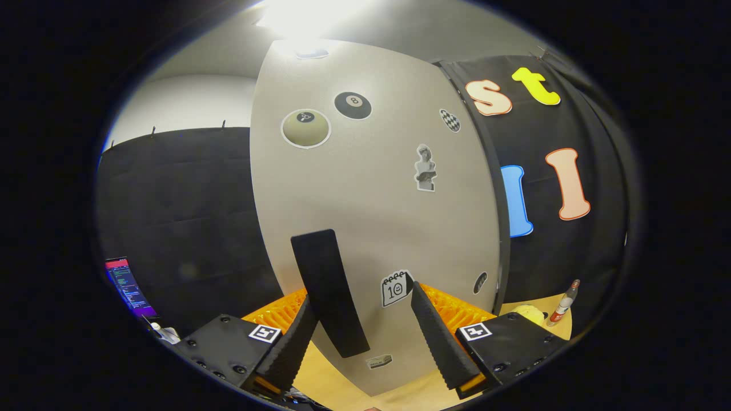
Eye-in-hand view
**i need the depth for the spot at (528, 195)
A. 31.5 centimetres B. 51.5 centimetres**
B

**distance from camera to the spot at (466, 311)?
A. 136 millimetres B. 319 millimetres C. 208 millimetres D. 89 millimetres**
D

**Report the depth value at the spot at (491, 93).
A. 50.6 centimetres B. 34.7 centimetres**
A

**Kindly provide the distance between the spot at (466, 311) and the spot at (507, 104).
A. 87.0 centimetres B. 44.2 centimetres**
A

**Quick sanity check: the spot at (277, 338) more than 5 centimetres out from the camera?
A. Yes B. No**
A

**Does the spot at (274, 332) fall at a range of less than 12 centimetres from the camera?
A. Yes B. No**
A

